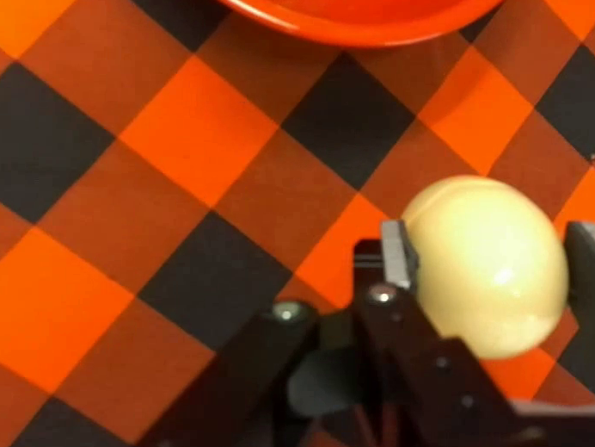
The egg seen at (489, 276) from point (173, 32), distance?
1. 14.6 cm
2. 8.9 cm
1. 14.6 cm
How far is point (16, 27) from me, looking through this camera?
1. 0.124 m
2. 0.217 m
2. 0.217 m
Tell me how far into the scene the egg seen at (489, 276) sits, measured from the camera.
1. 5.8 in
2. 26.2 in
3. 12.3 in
1. 5.8 in
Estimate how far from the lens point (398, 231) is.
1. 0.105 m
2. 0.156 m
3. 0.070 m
2. 0.156 m
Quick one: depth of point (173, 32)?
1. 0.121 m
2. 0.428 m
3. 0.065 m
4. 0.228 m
4. 0.228 m
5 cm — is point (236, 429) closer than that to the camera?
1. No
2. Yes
1. No
